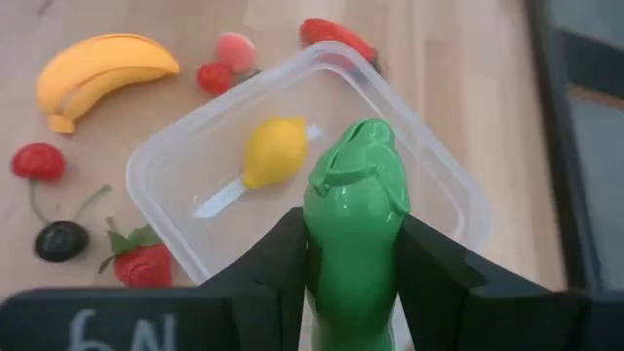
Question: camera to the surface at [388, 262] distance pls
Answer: 8.8 cm.

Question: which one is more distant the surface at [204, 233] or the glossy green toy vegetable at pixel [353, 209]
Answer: The surface at [204, 233].

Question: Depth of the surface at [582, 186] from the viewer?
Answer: 31.9 cm.

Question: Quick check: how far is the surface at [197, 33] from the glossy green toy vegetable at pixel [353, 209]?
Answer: 25.0 cm.

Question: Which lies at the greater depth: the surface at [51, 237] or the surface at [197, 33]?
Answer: The surface at [197, 33].

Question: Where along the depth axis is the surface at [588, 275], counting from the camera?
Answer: 29.1 cm.

